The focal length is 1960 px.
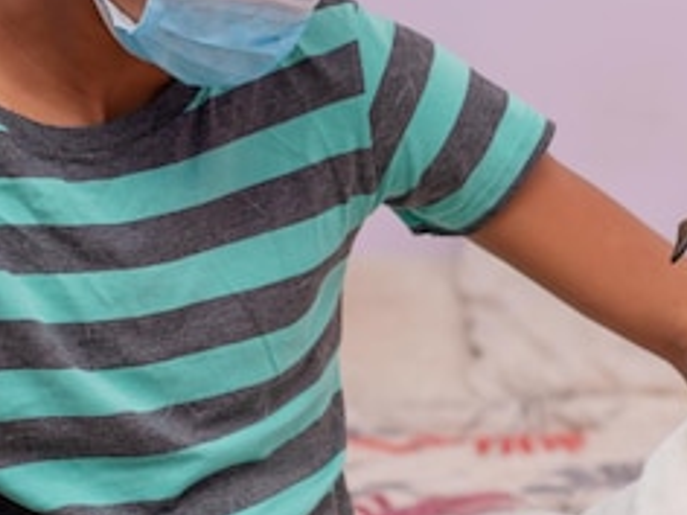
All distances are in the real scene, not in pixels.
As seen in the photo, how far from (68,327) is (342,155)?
0.27 m

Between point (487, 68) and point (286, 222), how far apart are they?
2.48 meters

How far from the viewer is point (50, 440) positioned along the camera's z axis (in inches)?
54.4

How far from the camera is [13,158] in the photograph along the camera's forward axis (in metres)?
1.39

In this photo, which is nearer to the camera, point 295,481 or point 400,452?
point 295,481

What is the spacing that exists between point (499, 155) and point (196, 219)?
276 millimetres

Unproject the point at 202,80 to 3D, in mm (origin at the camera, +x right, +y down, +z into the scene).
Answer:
(-101, -128, 1435)

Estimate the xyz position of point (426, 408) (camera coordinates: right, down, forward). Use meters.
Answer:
(0.14, 0.26, 3.40)

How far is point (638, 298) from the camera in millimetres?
1592

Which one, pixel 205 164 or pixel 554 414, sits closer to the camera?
pixel 205 164

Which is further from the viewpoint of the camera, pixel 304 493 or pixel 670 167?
pixel 670 167

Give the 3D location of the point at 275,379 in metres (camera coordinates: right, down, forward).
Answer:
(-0.05, 0.09, 1.46)

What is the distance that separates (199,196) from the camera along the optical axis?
145 cm

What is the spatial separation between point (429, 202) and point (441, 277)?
206 cm

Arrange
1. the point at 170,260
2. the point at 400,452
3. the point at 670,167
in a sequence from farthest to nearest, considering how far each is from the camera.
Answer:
1. the point at 670,167
2. the point at 400,452
3. the point at 170,260

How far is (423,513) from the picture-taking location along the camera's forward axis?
100 inches

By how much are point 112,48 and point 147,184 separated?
0.35ft

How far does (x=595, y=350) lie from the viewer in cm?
348

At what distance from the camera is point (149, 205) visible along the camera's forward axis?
143 cm

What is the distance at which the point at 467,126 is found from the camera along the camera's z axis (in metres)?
1.57

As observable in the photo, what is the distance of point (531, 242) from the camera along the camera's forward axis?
1.61 meters

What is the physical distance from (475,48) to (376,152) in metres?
2.38

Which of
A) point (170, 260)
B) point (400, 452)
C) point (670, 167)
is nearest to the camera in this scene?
point (170, 260)
